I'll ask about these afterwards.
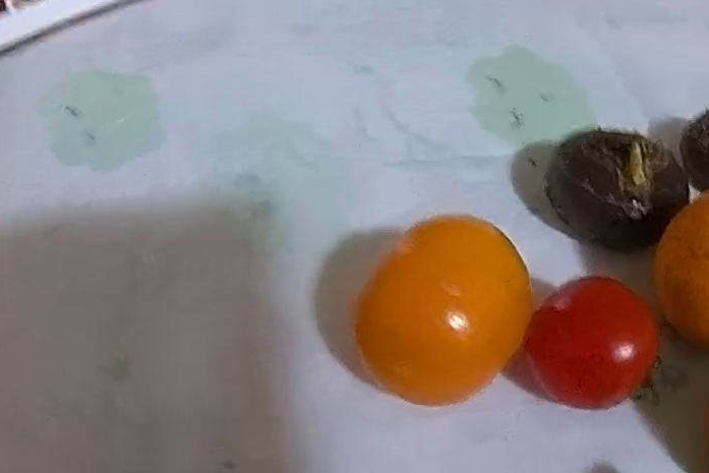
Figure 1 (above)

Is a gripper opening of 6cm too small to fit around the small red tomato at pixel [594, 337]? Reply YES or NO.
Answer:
NO
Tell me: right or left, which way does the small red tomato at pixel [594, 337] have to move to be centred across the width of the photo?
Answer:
left
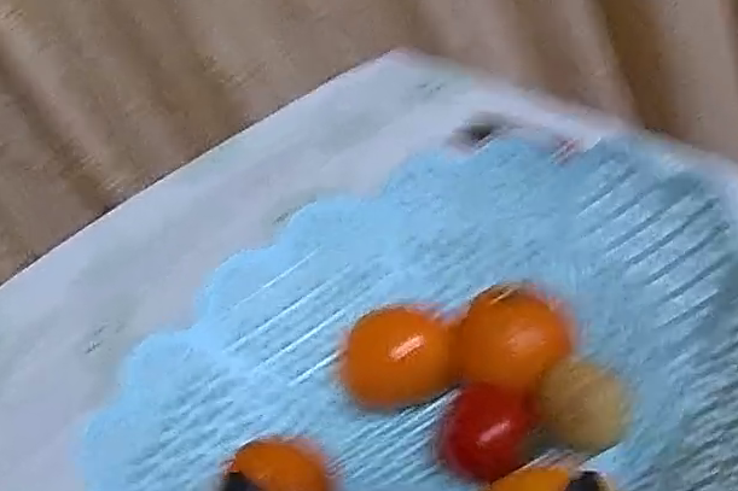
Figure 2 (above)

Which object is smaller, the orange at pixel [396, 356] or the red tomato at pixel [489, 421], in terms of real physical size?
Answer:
the red tomato
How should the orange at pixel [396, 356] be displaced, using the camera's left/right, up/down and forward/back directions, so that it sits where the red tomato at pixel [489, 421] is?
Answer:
2.5cm right / 1.5cm down / 3.5cm back
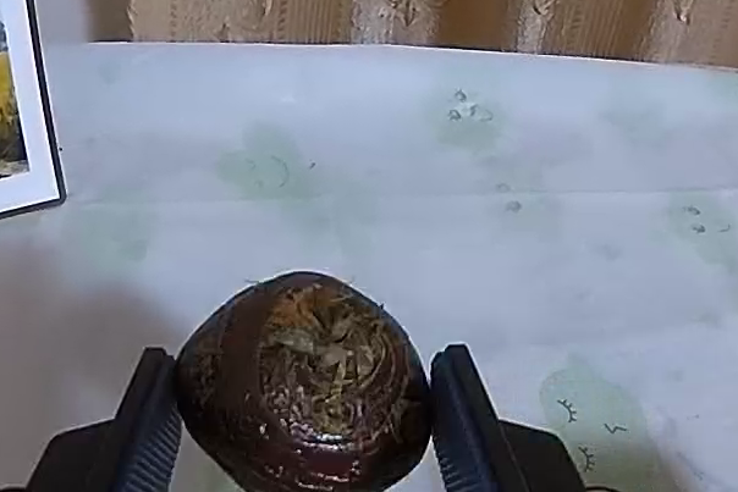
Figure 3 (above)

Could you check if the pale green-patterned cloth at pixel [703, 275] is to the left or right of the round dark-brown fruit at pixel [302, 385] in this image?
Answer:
right
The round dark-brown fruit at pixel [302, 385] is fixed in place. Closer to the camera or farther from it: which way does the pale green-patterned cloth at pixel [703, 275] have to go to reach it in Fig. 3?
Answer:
closer
